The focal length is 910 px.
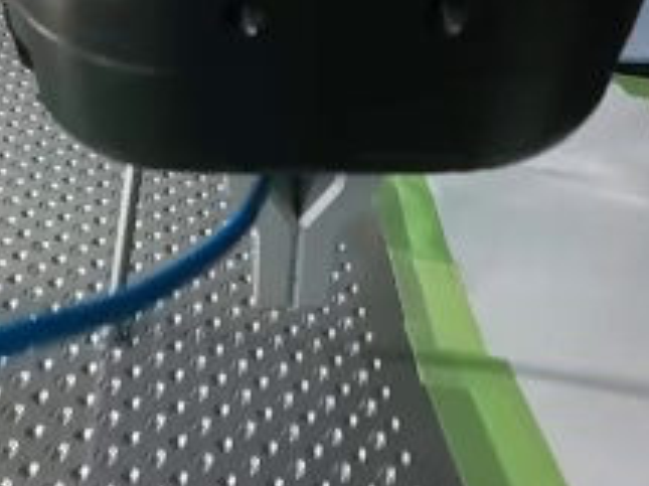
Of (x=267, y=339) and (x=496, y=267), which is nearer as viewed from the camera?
(x=267, y=339)

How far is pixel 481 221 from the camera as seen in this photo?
0.610m

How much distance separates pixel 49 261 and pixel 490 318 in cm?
24.1

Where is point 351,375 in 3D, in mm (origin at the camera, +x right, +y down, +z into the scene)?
(13, 64, 448)

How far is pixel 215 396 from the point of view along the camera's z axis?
1.354 feet

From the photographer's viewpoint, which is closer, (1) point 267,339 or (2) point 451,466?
(2) point 451,466

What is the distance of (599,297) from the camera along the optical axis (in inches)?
22.54

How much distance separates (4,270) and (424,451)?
22.1cm

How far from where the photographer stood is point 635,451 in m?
0.457

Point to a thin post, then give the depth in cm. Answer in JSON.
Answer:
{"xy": [125, 246], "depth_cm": 40.4}

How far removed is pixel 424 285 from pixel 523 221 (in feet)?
0.426

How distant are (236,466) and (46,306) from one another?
127mm

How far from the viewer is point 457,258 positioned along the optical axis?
1.851 feet

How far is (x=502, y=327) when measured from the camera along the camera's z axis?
515 millimetres

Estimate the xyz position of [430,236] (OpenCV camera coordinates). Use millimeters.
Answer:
(64, -4, 574)

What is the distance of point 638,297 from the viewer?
58.6 cm

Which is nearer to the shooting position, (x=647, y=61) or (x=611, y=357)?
(x=611, y=357)

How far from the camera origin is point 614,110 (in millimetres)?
855
